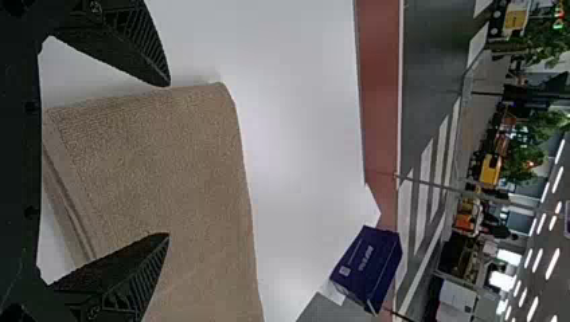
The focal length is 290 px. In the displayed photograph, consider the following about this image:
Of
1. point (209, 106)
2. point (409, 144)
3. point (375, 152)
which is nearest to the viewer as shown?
point (209, 106)

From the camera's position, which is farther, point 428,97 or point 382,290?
point 428,97

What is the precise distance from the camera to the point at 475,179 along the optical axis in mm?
8329

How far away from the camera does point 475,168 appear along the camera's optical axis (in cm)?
845.4

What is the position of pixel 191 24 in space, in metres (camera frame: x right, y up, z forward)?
(-0.096, 0.138, 0.296)

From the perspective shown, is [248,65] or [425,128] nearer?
[248,65]

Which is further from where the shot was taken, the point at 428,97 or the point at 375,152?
the point at 428,97

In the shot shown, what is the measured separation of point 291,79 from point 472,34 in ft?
22.424

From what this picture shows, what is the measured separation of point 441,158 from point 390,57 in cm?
346.6

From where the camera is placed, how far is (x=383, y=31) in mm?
2634

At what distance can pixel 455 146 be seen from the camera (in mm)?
6303

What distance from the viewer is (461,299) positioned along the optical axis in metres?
7.256

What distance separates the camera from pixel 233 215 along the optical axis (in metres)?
0.358

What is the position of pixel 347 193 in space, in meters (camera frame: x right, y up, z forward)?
(0.138, -0.075, 0.644)

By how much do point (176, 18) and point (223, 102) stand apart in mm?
93

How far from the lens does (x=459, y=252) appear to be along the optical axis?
8.162m

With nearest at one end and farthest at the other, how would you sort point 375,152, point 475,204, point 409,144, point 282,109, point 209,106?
point 209,106 < point 282,109 < point 375,152 < point 409,144 < point 475,204

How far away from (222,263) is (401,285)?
556.8 centimetres

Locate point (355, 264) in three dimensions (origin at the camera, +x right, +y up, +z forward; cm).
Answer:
(51.5, -77.2, 212.5)

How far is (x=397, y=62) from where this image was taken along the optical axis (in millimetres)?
3009

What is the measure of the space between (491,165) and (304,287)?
9718 millimetres

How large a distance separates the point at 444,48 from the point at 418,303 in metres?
5.654

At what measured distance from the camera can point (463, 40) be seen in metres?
5.177
